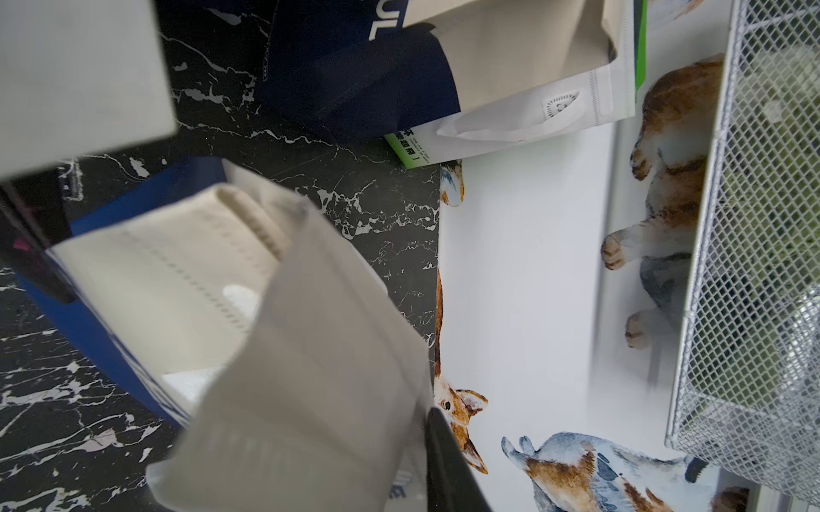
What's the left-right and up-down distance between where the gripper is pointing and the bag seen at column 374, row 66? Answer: left: 0.019m, up: 0.111m
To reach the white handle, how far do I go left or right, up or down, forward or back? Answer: right: 0.154m, up: 0.082m, forward: 0.225m
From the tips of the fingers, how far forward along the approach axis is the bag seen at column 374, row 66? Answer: 0.174m
